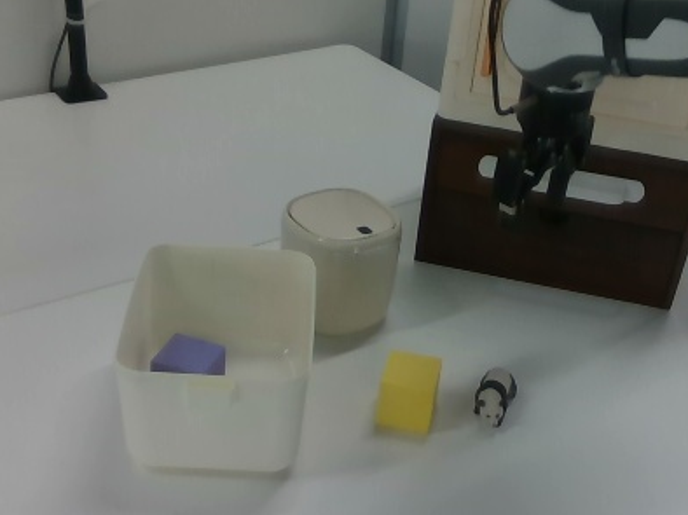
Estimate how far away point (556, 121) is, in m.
1.072
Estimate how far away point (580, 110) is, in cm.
107.2
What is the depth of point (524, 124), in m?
1.094
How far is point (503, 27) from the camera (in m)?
0.922
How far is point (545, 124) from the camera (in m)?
1.078
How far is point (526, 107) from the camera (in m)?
1.083
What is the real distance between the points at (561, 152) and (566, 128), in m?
0.066
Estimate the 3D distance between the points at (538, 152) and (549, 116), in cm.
4.7
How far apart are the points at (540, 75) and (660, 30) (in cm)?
14.3
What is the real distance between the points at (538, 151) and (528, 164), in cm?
2.5
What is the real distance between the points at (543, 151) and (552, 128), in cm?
3.7
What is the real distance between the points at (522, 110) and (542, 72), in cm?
18.4
